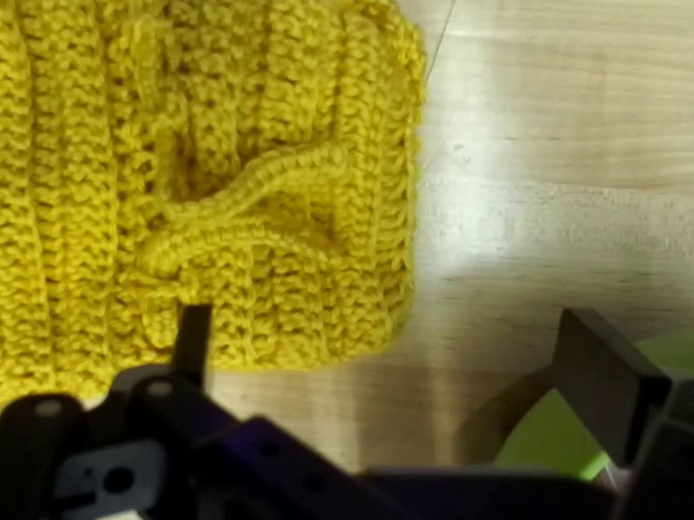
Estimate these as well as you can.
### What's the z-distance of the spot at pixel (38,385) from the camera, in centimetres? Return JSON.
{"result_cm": 21.4}

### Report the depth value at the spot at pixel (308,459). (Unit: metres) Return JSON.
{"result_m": 0.089}

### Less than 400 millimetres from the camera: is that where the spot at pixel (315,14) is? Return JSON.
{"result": true}

